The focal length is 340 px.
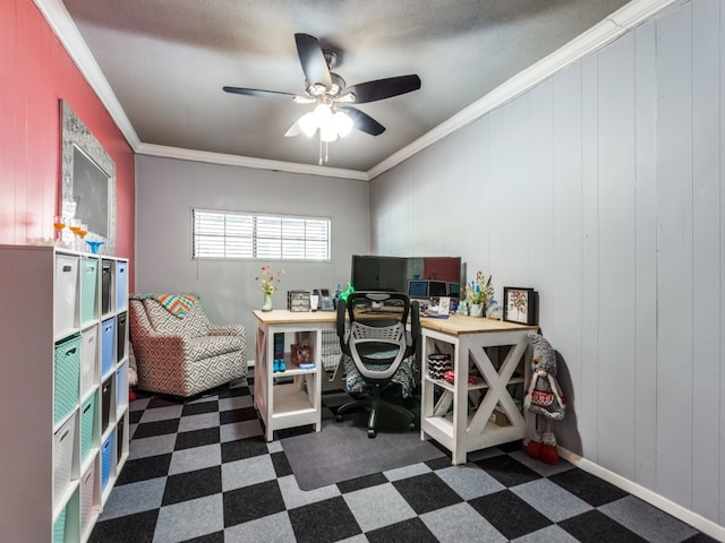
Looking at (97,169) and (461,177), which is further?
(461,177)

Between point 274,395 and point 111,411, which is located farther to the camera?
point 274,395

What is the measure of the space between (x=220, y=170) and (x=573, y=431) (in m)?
4.32

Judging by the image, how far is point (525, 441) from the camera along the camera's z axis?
7.71 feet

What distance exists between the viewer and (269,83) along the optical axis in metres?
2.56

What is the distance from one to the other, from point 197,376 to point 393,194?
9.65ft

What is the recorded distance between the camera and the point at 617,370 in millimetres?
1925

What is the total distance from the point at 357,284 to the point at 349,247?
1.79 metres

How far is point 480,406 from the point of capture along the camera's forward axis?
223 cm

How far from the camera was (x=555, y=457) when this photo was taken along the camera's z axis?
2.12 m

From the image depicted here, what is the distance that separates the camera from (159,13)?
185 centimetres

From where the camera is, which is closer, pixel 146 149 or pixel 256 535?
pixel 256 535

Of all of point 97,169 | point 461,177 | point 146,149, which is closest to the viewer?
point 97,169

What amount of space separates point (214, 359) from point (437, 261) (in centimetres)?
231

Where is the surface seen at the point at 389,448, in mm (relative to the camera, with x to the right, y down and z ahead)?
(178, 1183, 2297)

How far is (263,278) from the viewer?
4383 mm

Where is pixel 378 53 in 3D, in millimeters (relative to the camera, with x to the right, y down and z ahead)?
(105, -1399, 2209)

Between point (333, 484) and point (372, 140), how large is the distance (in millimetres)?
3164

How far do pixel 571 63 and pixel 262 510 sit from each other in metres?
3.10

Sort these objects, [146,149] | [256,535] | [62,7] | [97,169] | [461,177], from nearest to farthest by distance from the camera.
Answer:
1. [256,535]
2. [62,7]
3. [97,169]
4. [461,177]
5. [146,149]

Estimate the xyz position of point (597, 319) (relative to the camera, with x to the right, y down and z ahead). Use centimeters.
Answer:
(139, 28, 203)

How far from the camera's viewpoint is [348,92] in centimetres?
217

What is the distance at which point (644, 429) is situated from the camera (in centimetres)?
180
